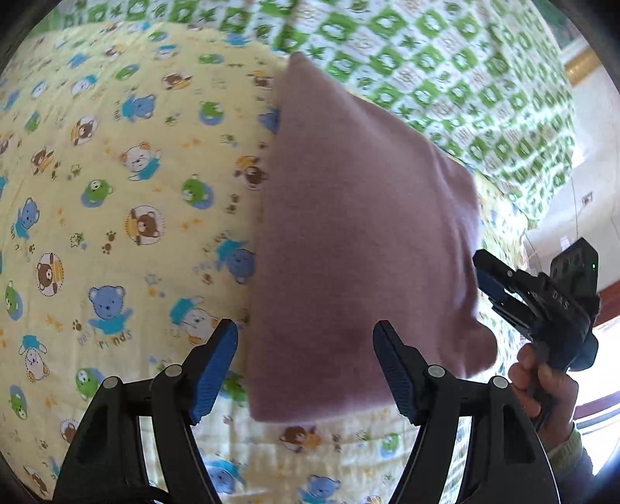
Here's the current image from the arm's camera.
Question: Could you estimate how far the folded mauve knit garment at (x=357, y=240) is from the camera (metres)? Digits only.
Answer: 0.159

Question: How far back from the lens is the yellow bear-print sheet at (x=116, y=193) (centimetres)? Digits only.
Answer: 13.2

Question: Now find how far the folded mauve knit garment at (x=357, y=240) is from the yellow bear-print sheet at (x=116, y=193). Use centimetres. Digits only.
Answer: 18.2

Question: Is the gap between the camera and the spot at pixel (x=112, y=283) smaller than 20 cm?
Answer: Yes.

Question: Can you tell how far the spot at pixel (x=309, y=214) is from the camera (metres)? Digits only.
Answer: 0.160

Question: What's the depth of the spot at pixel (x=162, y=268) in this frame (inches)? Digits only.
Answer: 5.6

